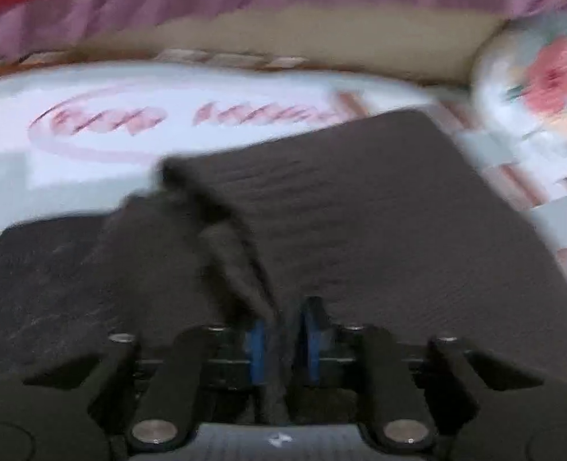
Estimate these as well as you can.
Prompt: So how far away from us is the spot at (562,48) in this picture?
[A] 23.7 inches [B] 41.6 inches
Response: [A]

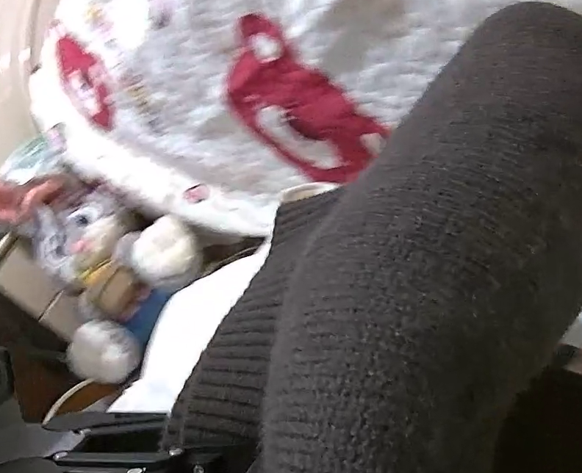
Prompt: So how far away from us is the spot at (183,56) in this picture?
[A] 27.0 inches [B] 42.4 inches [C] 17.1 inches
Response: [A]

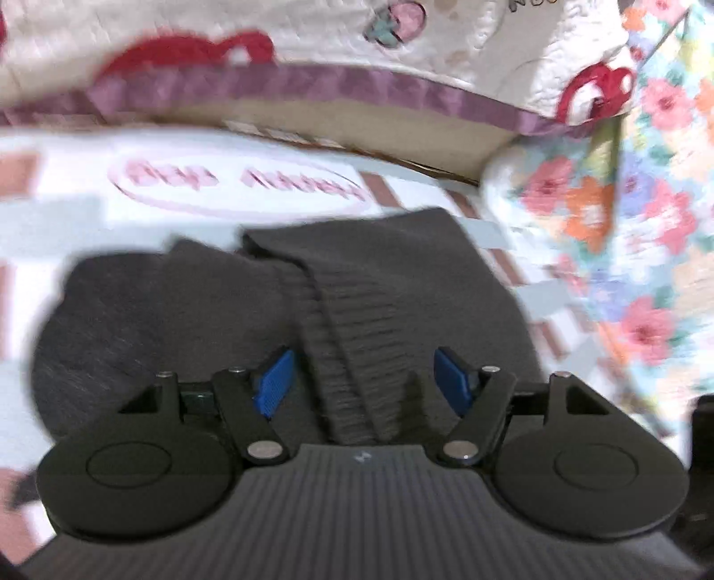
Prompt: So how far away from us is the spot at (204,459) in this picture?
[A] 1.4 inches [B] 2.2 inches [C] 0.9 inches [D] 3.4 inches
Response: [B]

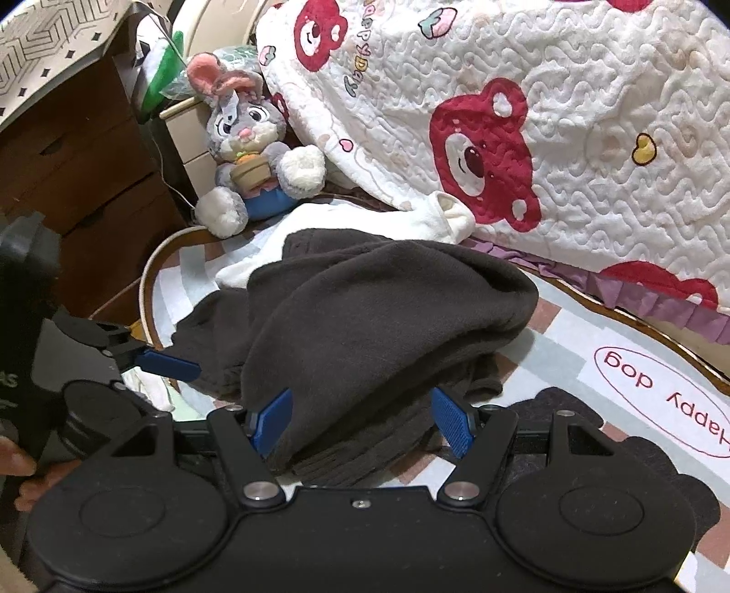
Prompt: So how far away from us is the spot at (572,269) in this picture?
[A] 17.9 inches [B] 9.2 inches [C] 35.0 inches [D] 4.7 inches
Response: [A]

